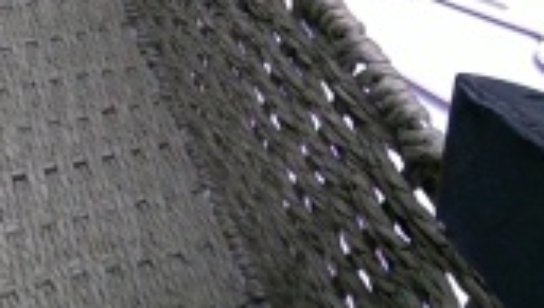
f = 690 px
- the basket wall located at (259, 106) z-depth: 20.3 centimetres
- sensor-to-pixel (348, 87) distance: 15.8 centimetres
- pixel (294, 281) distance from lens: 20.7 centimetres
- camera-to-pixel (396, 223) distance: 15.5 centimetres
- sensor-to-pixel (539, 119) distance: 9.9 centimetres
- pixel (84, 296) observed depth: 22.3 centimetres
